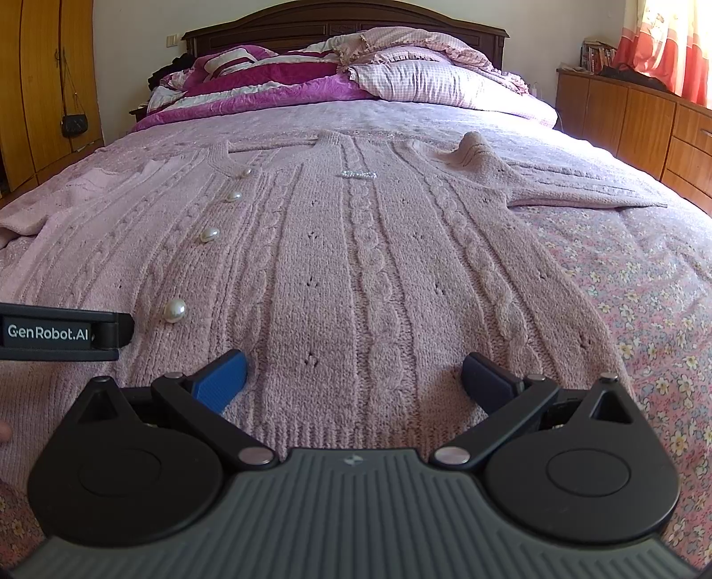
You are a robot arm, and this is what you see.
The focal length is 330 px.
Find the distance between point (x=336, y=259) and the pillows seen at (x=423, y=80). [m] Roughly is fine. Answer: 1.23 m
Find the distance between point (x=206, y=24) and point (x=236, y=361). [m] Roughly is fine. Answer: 2.55 m
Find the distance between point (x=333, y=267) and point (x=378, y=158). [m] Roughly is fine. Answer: 0.22 m
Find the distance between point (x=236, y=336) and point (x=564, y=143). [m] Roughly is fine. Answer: 0.92 m
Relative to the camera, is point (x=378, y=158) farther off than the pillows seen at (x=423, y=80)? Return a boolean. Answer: False
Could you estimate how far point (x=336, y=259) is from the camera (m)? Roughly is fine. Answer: 0.21 m
